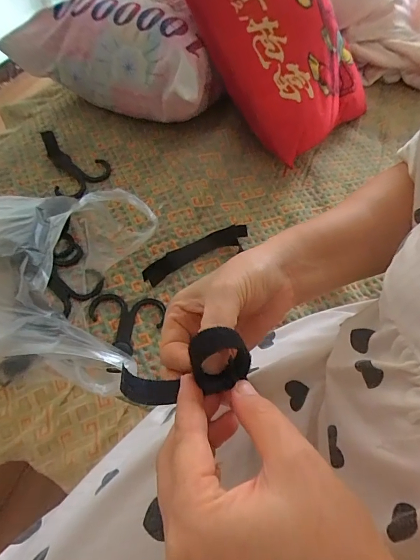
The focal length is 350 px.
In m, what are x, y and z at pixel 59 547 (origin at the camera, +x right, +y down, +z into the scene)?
(-0.101, 0.181, 0.234)

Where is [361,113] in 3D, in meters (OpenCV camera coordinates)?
(0.302, -0.331, 0.691)

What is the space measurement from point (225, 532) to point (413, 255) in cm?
17.3

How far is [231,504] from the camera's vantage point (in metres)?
0.137

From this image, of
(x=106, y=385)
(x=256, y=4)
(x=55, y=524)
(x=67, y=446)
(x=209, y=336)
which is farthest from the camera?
(x=256, y=4)

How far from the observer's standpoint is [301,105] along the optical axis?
0.527 metres

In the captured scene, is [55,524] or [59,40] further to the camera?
[59,40]

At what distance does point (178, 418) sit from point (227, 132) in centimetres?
52.0

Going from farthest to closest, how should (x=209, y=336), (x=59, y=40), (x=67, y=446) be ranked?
1. (x=59, y=40)
2. (x=67, y=446)
3. (x=209, y=336)

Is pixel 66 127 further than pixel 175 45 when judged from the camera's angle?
Yes

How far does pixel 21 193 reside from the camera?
0.546 meters

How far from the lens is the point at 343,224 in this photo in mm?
284

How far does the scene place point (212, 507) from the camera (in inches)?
5.35

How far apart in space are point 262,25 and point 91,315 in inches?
18.93

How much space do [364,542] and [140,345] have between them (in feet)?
1.059

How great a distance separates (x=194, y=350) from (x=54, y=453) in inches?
11.30

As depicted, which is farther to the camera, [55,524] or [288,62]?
[288,62]

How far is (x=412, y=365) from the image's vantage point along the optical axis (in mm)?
189

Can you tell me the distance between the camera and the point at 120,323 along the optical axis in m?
0.430

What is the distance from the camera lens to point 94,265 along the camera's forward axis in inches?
18.24

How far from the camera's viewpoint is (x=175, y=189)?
53.0 centimetres

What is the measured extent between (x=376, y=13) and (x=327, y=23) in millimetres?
256

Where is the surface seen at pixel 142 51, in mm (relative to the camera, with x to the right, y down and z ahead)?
(-105, -355, 540)
